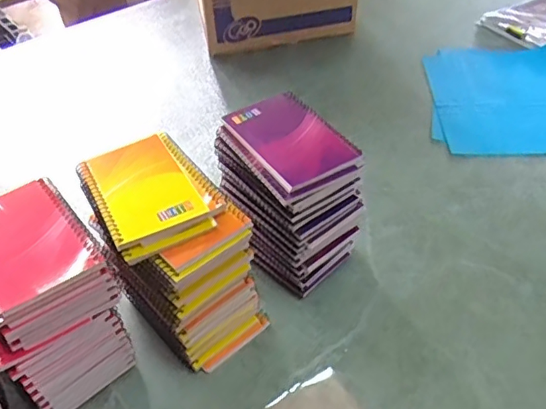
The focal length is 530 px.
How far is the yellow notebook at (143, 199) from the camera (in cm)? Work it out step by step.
Endpoints: (106, 228), (202, 188)
Real size ≈ 9.3 cm
Apparent size = √((202 − 106)² + (228 − 188)²) = 104 px
Distance from the camera = focal length × real size / apparent size = 530 × 9.3 / 104 = 47.4 cm
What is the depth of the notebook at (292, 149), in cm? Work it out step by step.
Endpoints: (222, 117), (362, 156)
Real size ≈ 13.8 cm
Apparent size = √((362 − 222)² + (156 − 117)²) = 145 px
Distance from the camera = focal length × real size / apparent size = 530 × 13.8 / 145 = 50.4 cm
